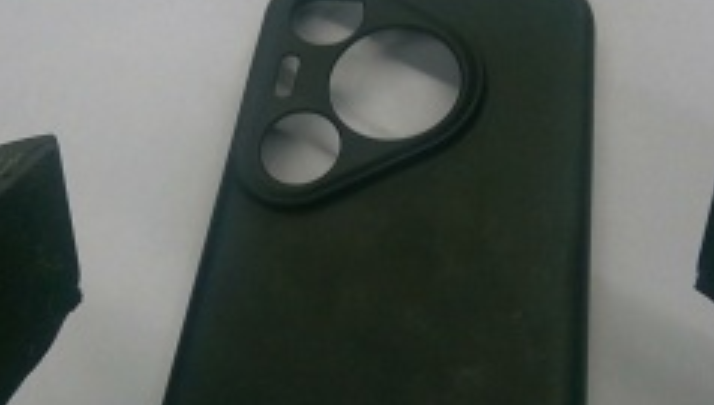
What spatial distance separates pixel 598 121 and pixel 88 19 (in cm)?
13.7

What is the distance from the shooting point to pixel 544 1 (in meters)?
0.147

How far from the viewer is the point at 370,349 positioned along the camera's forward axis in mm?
122

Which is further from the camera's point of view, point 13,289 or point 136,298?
point 136,298

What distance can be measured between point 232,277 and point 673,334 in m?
0.085

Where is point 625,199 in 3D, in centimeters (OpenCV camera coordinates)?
(5.5, -0.1, 13.6)

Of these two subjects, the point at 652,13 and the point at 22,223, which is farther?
the point at 652,13

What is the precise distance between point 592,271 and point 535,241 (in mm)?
16

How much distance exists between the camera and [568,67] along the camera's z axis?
13.9 cm

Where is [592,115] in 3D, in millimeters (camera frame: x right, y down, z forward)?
(49, -18, 137)

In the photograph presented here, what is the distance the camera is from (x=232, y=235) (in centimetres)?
13.5

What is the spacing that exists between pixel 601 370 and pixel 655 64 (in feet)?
0.229

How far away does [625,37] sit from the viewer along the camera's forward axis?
15.1 centimetres

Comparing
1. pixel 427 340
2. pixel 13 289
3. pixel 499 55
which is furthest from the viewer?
pixel 499 55

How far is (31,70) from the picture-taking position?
174 millimetres

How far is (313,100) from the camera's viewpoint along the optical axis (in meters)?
0.143

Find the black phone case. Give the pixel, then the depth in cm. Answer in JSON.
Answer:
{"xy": [388, 307], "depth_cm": 12.5}

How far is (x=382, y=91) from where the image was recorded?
15.0cm
